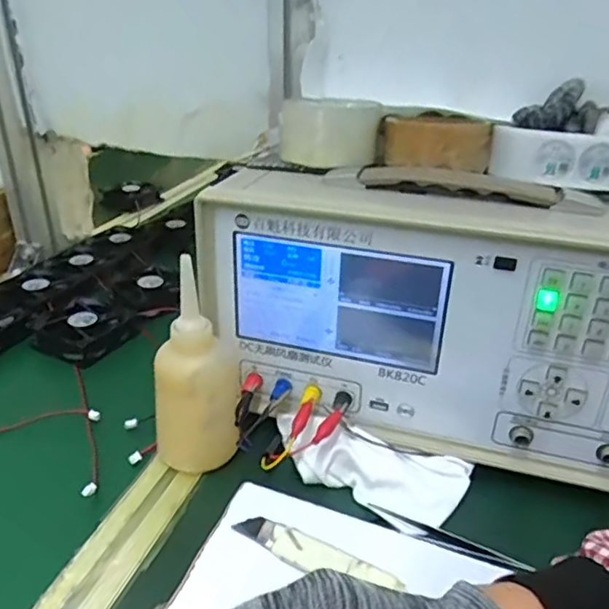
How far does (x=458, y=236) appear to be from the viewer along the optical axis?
0.368 m

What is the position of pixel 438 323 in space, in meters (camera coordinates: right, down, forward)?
(0.095, 0.013, 0.409)

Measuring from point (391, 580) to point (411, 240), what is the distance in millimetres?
211

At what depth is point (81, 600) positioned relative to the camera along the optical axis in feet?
1.142

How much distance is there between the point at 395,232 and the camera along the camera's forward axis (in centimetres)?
38.2

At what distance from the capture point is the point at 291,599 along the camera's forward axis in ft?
0.874

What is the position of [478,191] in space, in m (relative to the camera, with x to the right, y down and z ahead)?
(0.122, -0.079, 0.408)

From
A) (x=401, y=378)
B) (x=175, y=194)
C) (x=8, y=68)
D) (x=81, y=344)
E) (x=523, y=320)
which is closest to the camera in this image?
(x=523, y=320)

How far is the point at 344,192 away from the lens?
423 millimetres

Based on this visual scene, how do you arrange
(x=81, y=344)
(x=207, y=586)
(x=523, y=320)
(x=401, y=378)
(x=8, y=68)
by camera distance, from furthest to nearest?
(x=8, y=68) → (x=81, y=344) → (x=401, y=378) → (x=523, y=320) → (x=207, y=586)

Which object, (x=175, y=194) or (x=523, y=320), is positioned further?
(x=175, y=194)

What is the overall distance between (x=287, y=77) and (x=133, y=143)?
0.212 meters

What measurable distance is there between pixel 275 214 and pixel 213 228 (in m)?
0.051

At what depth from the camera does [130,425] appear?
481mm

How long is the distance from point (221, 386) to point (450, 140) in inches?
9.79

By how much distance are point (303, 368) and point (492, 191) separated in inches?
7.59

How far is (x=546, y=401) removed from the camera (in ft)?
1.329

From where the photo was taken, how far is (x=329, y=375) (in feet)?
1.485

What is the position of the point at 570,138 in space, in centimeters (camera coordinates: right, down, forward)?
(18.4, -11.5, 40.1)

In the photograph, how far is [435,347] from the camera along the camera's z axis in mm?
417

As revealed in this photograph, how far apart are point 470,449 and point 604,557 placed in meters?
0.134

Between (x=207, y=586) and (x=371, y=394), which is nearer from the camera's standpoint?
(x=207, y=586)

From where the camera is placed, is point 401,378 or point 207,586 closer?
point 207,586
